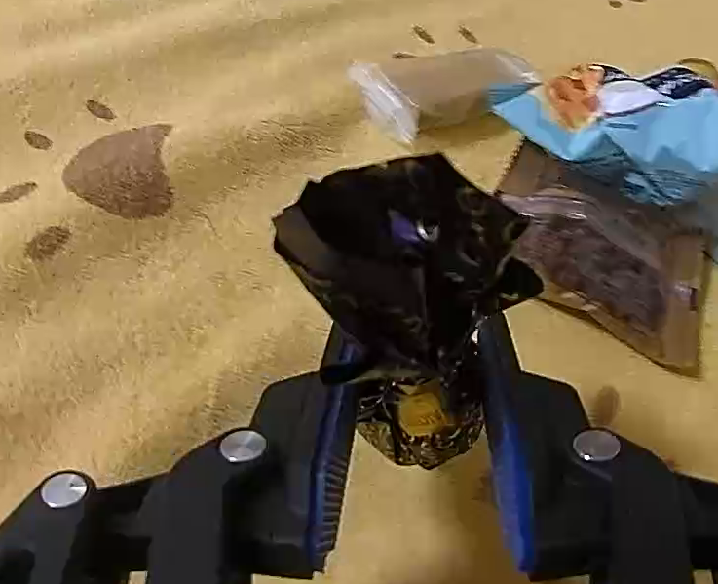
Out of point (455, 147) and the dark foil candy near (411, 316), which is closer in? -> The dark foil candy near (411, 316) is closest.
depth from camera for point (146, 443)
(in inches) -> Depth: 5.3 inches.
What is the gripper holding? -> A dark, shiny wrapped item
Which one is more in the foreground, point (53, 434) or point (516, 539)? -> Point (516, 539) is nearer the lens.
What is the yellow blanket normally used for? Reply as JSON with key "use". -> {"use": "keeping warm or covering a bed"}
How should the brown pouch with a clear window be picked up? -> Gently by an edge, without squeezing the contents
